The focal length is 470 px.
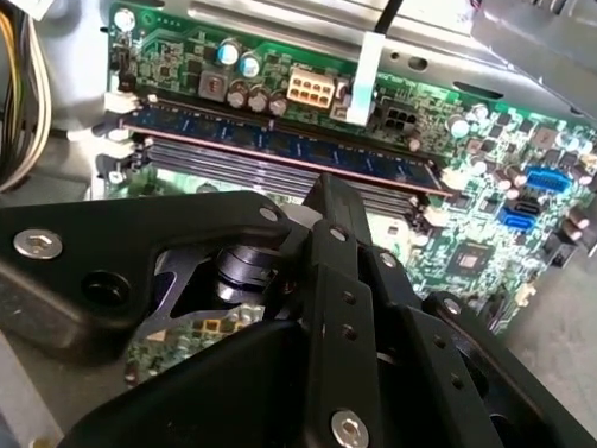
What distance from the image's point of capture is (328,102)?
0.199 m

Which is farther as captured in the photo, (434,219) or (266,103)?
(434,219)

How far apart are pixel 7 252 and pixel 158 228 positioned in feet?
0.085

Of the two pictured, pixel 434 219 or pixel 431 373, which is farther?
pixel 434 219

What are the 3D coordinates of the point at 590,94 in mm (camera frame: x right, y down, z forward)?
(79, -35, 121)

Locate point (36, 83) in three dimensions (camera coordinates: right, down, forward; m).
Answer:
(-0.115, -0.061, 0.207)

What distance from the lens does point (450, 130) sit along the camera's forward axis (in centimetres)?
20.8

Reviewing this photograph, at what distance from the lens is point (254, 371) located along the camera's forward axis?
0.246 ft

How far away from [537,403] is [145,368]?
0.858 feet

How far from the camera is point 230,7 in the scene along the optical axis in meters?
0.195

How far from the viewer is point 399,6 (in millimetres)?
185

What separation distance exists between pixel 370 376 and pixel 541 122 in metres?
0.188

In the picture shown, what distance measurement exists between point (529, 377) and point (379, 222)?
0.147m

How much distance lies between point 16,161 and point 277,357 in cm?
18.7

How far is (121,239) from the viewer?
81mm

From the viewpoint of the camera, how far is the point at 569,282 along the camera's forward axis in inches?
9.77

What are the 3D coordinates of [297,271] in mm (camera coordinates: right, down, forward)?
(0, 11, 111)

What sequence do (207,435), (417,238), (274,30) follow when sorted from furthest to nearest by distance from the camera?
(417,238), (274,30), (207,435)

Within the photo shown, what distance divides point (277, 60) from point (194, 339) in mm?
176

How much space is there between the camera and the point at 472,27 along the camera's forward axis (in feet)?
0.656

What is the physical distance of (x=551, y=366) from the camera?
0.251 metres

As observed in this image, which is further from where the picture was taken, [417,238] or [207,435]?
[417,238]

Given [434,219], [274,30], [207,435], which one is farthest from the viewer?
[434,219]
